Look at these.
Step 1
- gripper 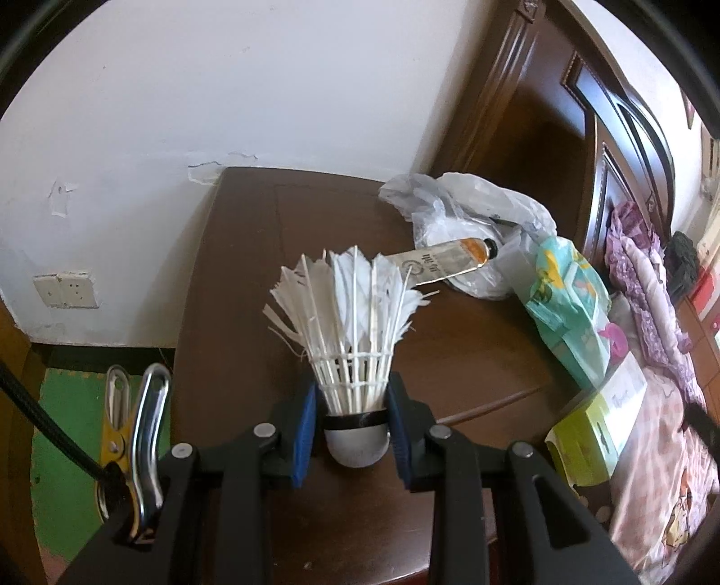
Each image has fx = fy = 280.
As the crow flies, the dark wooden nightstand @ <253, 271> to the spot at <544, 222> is three hundred twenty-one millimetres.
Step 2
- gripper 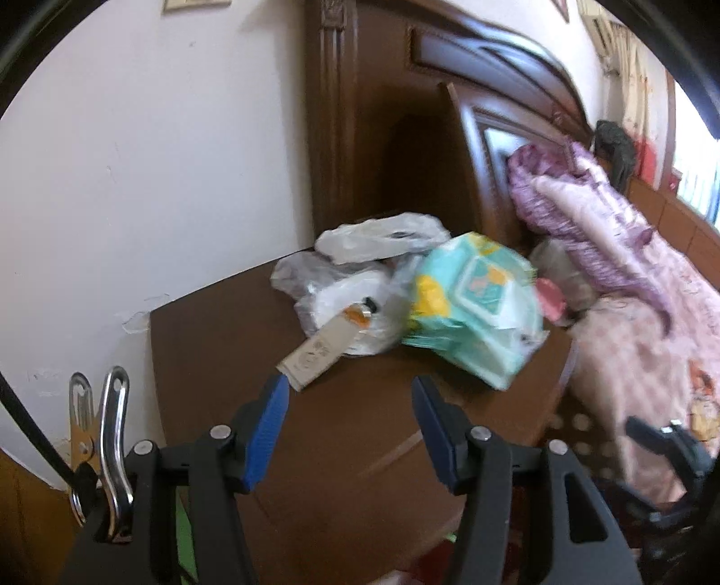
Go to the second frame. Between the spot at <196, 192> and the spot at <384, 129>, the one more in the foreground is the spot at <196, 192>.
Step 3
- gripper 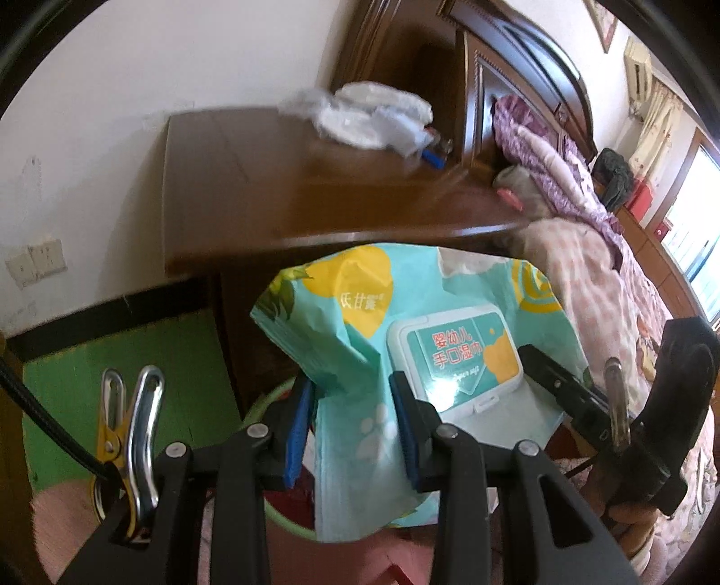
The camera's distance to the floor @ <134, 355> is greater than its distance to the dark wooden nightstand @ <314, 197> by three hundred forty-eight millimetres.
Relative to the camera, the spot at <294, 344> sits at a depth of one hundred eighteen millimetres.
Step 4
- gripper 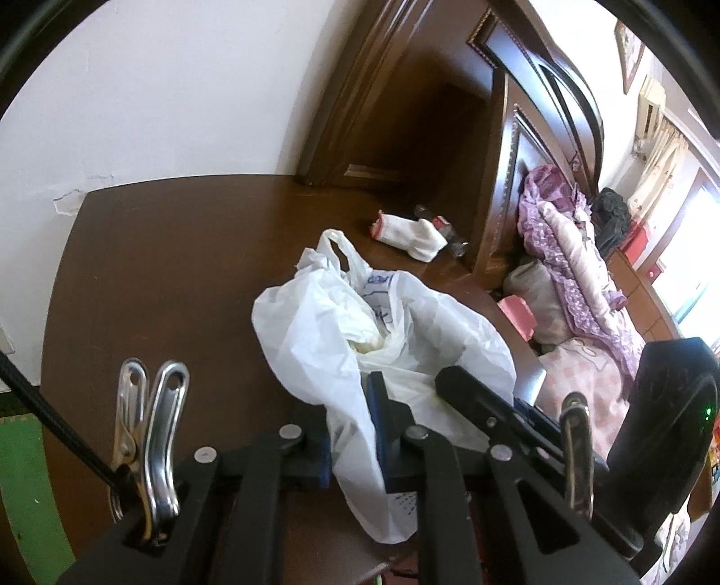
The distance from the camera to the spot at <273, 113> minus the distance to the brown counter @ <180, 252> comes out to eighty-one millimetres.
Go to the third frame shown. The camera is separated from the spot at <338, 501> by eighty-two millimetres.
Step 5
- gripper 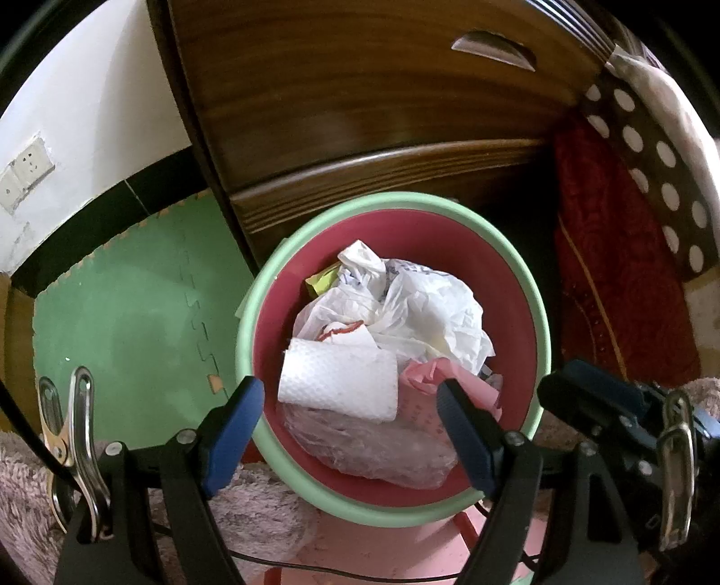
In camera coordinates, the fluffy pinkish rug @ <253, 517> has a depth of one hundred ninety-seven millimetres.
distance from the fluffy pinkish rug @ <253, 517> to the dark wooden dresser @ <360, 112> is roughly three hundred forty-six millimetres
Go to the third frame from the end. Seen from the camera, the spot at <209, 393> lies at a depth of five hundred seventy-six millimetres.
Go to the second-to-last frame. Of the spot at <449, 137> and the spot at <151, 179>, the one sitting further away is the spot at <449, 137>.
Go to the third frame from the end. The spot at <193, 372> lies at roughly five hundred ninety-two millimetres from the camera.
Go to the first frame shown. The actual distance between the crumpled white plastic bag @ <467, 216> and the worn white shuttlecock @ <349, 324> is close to two hundred thirty millimetres.
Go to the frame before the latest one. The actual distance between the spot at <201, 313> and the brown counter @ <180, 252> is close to sixty-nine millimetres.
